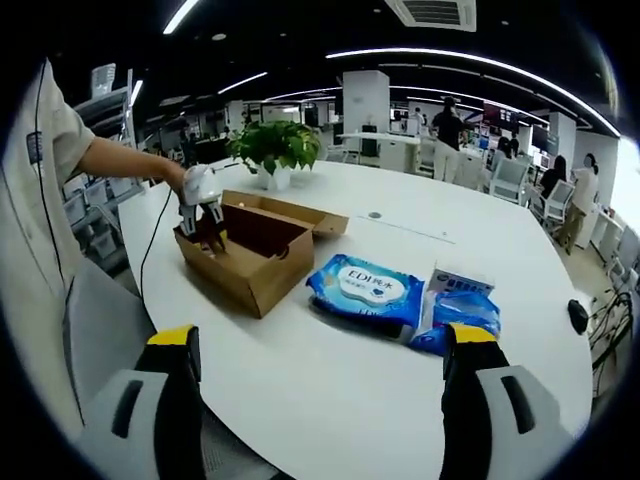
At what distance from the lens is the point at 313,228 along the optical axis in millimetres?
371

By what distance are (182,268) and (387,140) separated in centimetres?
317.5

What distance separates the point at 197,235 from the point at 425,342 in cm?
51.5

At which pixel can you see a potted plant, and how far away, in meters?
(273, 150), 0.719 meters

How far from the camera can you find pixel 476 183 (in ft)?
7.230

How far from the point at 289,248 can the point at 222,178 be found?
3.290 ft

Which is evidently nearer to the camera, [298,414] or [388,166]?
[298,414]

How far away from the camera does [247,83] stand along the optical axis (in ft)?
14.950

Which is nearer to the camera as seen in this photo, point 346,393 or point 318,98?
point 346,393

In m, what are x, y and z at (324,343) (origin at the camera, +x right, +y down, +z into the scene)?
(0.004, 0.153, 0.272)

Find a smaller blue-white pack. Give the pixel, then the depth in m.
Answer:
[459, 300], 0.244 m

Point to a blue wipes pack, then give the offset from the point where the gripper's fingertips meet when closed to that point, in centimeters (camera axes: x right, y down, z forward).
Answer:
(368, 288), offset (6.0, 2.4, 17.8)

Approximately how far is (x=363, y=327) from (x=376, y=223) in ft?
1.101

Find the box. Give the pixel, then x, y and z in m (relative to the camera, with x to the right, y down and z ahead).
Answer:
(262, 249), at (-0.134, 0.030, 0.467)

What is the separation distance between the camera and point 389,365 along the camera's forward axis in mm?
233

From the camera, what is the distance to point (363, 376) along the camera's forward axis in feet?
0.734

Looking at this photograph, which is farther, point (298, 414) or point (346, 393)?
point (346, 393)

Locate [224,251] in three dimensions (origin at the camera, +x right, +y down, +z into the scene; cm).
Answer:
(-23.1, 3.7, 46.6)

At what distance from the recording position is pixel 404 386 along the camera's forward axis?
0.664ft

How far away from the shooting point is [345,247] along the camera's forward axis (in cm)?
47.6

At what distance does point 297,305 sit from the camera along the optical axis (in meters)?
0.336
